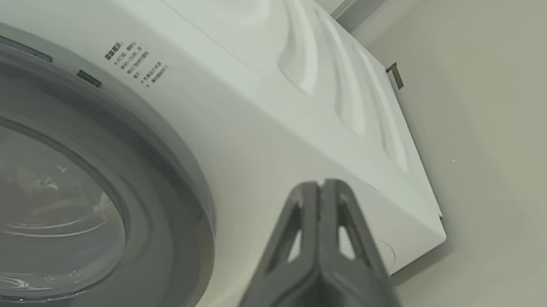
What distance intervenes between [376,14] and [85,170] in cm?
78.8

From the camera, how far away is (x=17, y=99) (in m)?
0.41

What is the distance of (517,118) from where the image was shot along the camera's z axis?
641mm

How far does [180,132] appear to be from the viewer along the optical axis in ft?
1.55

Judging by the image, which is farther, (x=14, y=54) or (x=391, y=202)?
(x=391, y=202)

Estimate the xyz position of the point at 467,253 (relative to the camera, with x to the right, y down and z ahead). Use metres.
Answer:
(0.238, 0.123, 0.600)

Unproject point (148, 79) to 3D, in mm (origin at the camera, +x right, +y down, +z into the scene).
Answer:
(-105, -63, 432)

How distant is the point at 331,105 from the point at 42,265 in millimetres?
400

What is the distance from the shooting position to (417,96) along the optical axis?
827 mm

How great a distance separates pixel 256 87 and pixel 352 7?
699 mm

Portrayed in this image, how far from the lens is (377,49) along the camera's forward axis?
100.6 centimetres

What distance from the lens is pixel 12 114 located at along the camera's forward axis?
42.9 cm

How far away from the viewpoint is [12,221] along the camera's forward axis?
600 millimetres

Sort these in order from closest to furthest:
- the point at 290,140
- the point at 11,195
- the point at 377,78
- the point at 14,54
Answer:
the point at 14,54, the point at 290,140, the point at 11,195, the point at 377,78

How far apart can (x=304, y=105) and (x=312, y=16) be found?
10.39 inches

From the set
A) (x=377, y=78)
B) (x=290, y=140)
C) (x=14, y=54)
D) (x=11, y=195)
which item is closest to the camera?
(x=14, y=54)

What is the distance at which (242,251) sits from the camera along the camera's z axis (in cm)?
59.3

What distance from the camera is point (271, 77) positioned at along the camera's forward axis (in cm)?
50.9

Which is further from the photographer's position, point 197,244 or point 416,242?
point 416,242

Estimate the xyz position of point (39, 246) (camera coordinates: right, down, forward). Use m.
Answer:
(-0.276, 0.109, 0.628)

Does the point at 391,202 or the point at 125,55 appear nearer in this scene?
the point at 125,55

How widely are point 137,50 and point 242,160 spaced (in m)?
0.15

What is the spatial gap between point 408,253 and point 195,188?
28.6 centimetres
